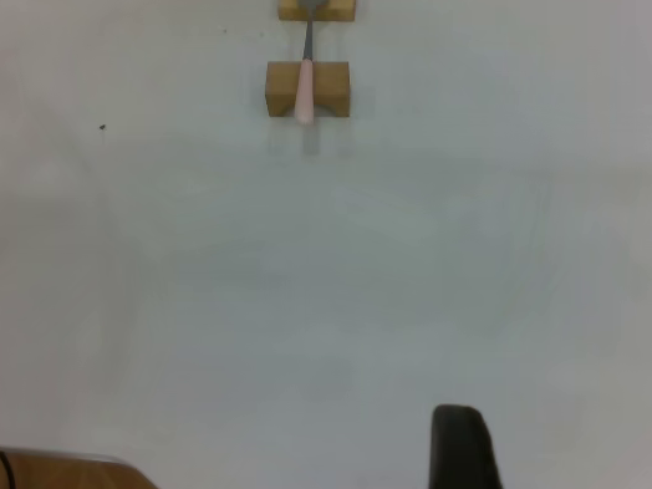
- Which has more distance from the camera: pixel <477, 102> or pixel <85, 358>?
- Pixel <477, 102>
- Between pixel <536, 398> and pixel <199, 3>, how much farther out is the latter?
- 16.2 centimeters
